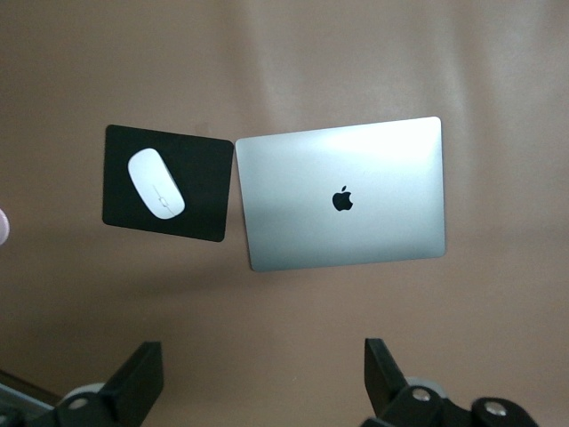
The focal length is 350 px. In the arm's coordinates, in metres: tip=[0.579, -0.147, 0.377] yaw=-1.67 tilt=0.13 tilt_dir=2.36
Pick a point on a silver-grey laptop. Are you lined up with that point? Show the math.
Silver-grey laptop: at (350, 195)
Spot straight below the gripper: (300, 211)
Gap right in the picture ≈ 0.076 m
Gap up in the picture ≈ 0.025 m
Picture right, in the arm's axes = (cos(yaw), sin(yaw)) = (cos(-1.67), sin(-1.67)) = (-0.099, -0.995)
Picture up, in the arm's axes = (-sin(yaw), cos(yaw)) = (0.995, -0.099)
Move = gap right × picture right + gap up × picture up = 0.076 × (-0.099, -0.995) + 0.025 × (0.995, -0.099) = (0.017, -0.078) m
New position = tip + move = (0.579, -0.147) + (0.017, -0.078) = (0.596, -0.225) m
Distance to move = √(0.017² + (-0.078)²) = 0.080 m
Lined up (within 0.02 m)? 0.080 ≥ 0.02, so no
